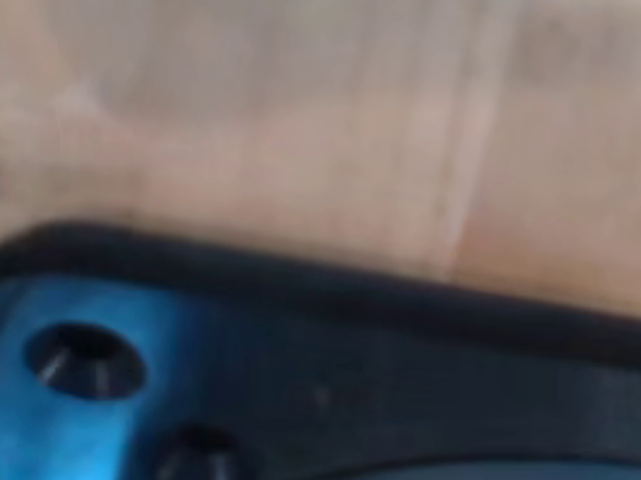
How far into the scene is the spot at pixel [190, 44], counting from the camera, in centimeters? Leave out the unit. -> 11.8
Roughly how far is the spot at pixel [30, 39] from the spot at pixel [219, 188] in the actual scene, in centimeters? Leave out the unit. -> 2.1
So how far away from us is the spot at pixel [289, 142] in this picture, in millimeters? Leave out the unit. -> 124
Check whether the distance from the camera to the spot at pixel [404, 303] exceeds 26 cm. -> no
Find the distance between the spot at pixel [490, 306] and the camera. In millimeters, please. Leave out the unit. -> 133
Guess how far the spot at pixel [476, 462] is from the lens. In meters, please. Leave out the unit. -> 0.135
